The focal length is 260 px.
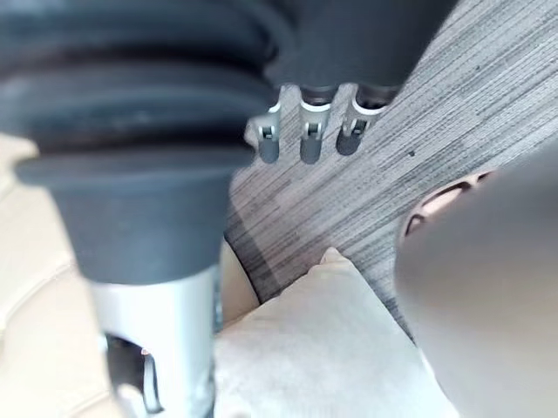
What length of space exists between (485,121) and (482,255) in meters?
0.468

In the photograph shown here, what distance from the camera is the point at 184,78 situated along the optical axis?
4.8 cm

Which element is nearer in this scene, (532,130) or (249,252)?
(532,130)

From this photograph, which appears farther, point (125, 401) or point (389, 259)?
point (389, 259)

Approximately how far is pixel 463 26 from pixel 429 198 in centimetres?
33.1

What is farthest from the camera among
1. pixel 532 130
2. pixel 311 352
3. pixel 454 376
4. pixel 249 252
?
pixel 249 252

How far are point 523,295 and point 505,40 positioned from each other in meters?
0.584

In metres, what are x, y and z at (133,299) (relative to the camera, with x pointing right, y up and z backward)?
(-0.032, -0.018, -0.060)

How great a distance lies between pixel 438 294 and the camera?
0.162 meters

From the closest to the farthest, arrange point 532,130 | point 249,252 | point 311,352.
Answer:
point 311,352
point 532,130
point 249,252

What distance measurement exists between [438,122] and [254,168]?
0.399m

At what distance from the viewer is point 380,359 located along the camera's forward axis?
1.375 ft

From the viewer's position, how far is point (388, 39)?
0.067 metres

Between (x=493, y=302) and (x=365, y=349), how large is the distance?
1.092ft

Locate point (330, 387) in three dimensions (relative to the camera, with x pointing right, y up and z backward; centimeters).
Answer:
(7.6, -21.8, -33.9)

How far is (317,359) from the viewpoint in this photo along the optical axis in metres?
0.354

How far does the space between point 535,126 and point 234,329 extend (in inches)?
23.39

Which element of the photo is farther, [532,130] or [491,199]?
[532,130]

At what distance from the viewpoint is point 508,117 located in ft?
1.499

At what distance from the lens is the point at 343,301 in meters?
0.464

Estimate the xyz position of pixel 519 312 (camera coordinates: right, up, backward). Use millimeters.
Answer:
(112, -42, -117)

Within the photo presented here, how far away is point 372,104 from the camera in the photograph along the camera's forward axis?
118mm

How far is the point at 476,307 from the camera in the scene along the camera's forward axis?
0.444 feet
